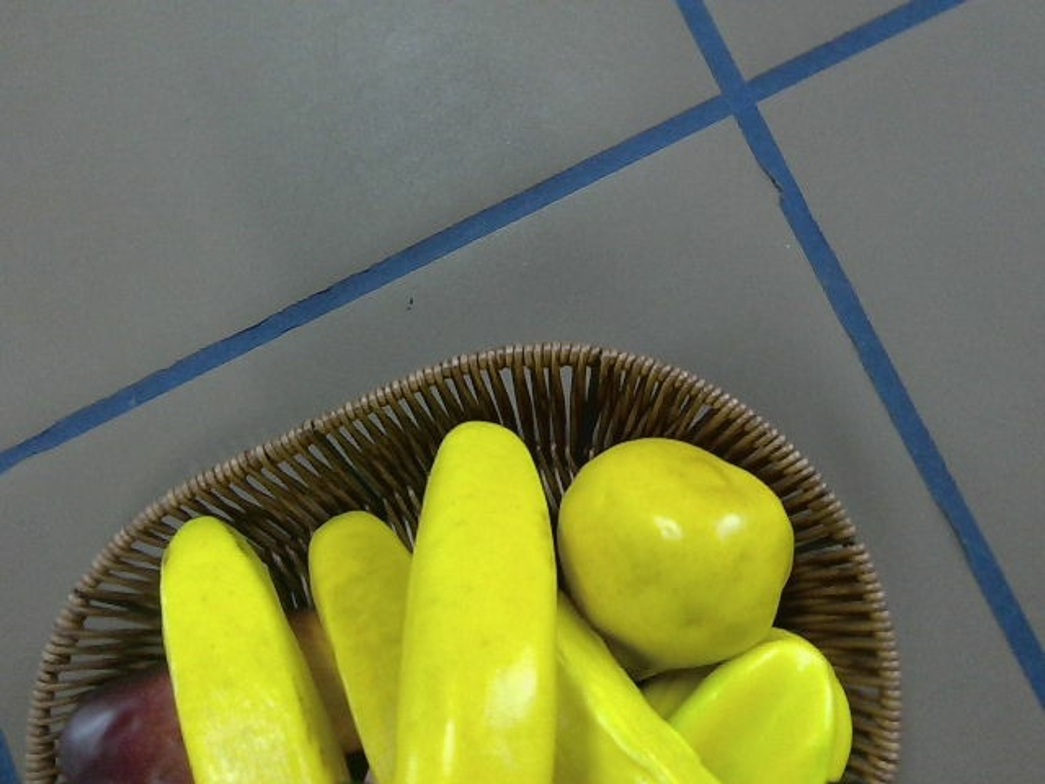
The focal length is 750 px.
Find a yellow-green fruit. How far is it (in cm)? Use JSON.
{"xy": [676, 546], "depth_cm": 22.0}
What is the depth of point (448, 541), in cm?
20.8
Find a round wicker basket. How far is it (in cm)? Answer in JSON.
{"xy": [575, 400], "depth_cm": 28.0}
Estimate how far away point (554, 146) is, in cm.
31.7
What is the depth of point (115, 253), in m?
0.334
